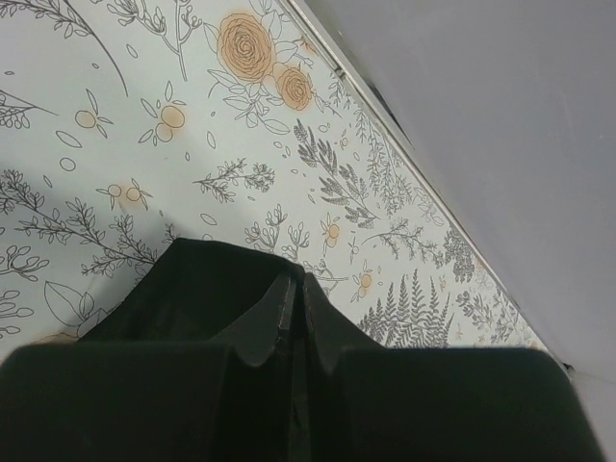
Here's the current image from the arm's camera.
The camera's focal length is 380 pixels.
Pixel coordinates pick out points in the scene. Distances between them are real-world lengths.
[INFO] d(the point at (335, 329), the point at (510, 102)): 25.7 centimetres
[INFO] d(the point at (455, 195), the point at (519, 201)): 5.9 centimetres
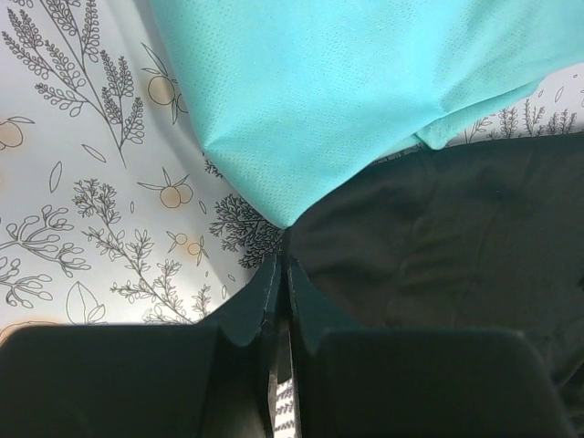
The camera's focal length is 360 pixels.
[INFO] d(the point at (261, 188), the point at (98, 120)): 7.2 centimetres
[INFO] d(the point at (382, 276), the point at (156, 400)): 21.0 centimetres
